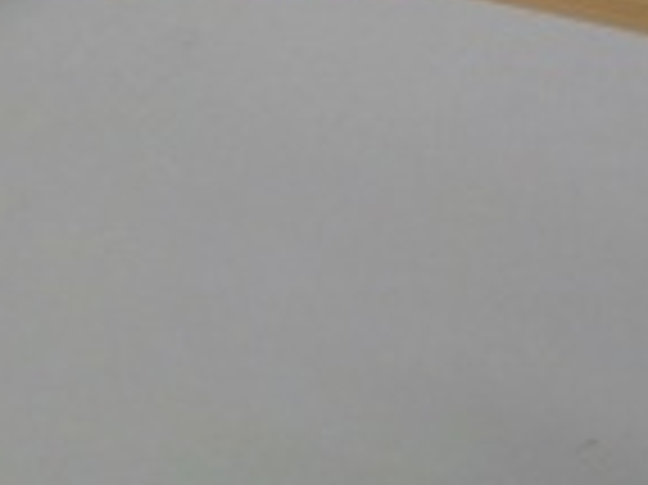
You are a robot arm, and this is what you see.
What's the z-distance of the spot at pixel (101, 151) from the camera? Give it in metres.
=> Somewhere near 0.371m.
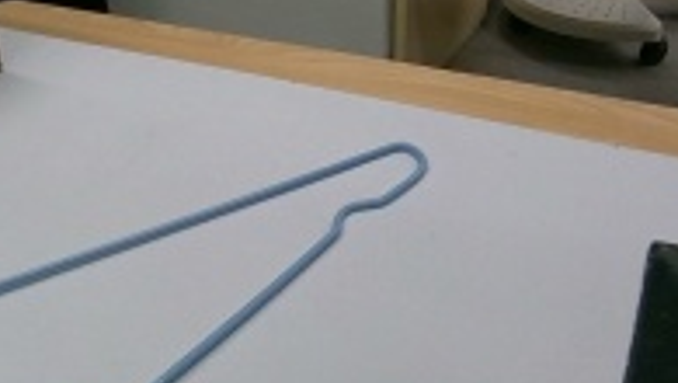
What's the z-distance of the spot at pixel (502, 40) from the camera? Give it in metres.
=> Somewhere near 1.935m.
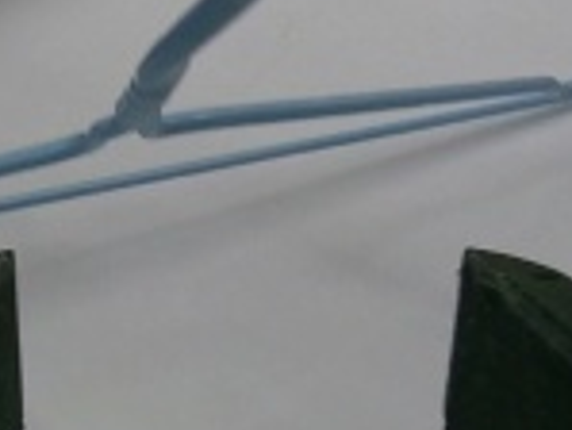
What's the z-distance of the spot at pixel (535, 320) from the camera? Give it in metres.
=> Somewhere near 0.091m.
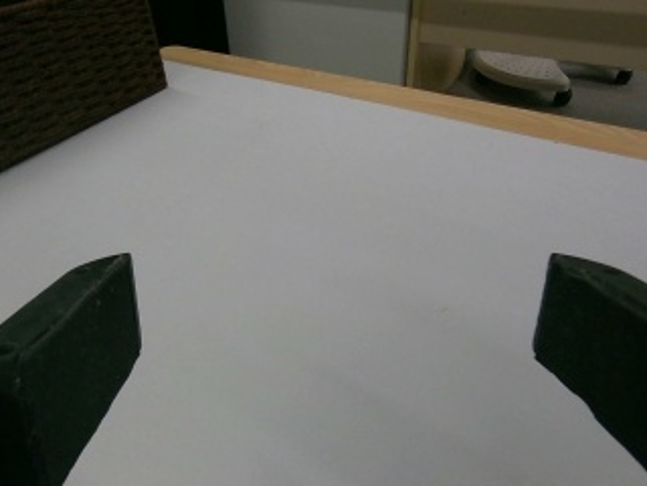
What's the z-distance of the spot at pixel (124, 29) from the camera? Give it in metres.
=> Somewhere near 0.438m.
